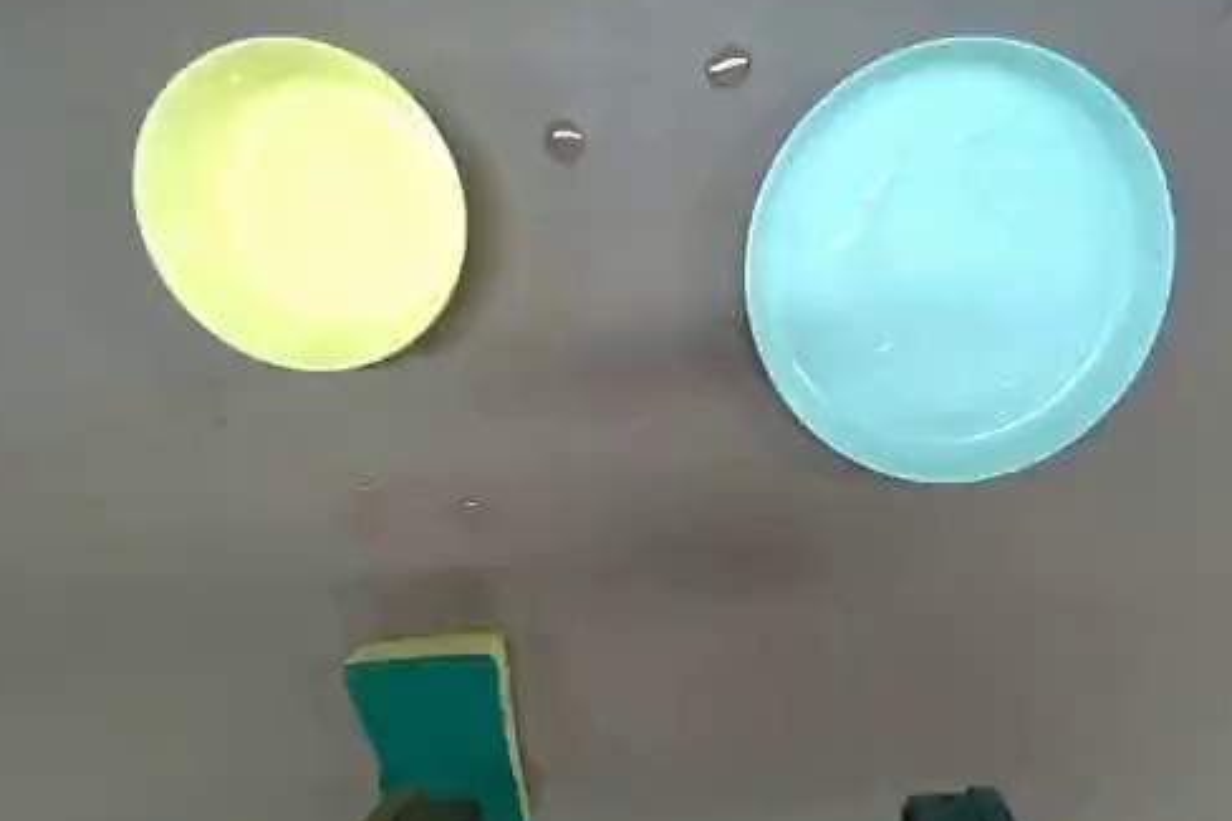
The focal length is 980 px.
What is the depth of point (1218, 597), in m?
0.490
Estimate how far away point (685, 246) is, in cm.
41.7
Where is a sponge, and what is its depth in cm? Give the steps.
Position in the image: (440, 726)
Opposite edges: (375, 752), (515, 732)
Size in pixels = √((515 − 375)² + (752 − 732)²) = 141 px
Physical size ≈ 6.5 cm
Distance = focal length × physical size / size in pixels = 980 × 6.5 / 141 = 45.2 cm
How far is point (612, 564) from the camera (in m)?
0.461
